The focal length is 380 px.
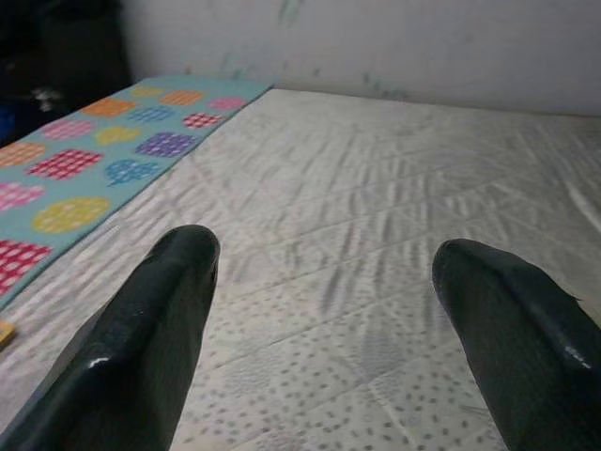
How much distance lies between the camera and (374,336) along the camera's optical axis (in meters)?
0.510

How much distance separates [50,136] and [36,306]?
2.226 feet

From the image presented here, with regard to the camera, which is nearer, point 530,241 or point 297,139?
point 530,241

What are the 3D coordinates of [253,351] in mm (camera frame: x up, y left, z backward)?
(-162, 67, -487)

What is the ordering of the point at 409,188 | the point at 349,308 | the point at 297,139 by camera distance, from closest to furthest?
1. the point at 349,308
2. the point at 409,188
3. the point at 297,139

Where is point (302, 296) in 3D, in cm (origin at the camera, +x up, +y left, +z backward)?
(-10.6, 0.3, -56.8)

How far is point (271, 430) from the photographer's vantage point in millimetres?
407

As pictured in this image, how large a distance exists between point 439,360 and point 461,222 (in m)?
0.339

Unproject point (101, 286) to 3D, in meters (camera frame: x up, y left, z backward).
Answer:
(-0.094, 0.313, -0.584)

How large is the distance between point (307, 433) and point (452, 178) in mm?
671

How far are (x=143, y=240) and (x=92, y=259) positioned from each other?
8.6 centimetres

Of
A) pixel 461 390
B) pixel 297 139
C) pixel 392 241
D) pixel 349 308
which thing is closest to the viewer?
pixel 461 390

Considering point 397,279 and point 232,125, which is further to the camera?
point 232,125

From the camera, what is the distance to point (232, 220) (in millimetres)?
727

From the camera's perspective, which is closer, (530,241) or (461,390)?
(461,390)

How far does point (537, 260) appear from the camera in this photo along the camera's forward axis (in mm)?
652

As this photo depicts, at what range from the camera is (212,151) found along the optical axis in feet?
3.201

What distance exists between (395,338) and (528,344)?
1.543ft

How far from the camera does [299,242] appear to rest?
2.205 ft

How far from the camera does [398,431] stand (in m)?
0.408

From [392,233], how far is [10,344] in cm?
60.0

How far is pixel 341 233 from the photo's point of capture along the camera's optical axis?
2.289 feet

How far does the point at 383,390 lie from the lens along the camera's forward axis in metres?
0.448
